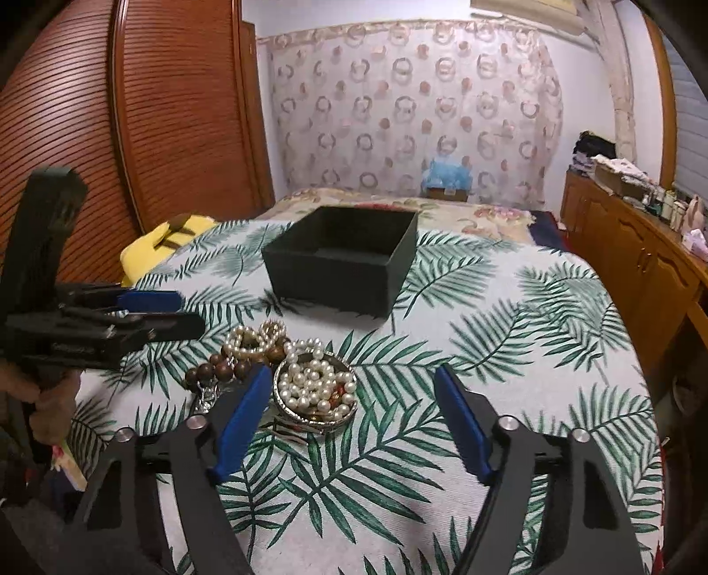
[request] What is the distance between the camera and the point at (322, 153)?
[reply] 2.04 metres
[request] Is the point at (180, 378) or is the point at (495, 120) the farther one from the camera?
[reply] the point at (495, 120)
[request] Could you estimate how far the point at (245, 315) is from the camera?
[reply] 0.27 metres
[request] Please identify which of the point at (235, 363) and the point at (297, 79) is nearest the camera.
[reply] the point at (235, 363)
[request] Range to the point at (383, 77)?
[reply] 1.53 metres
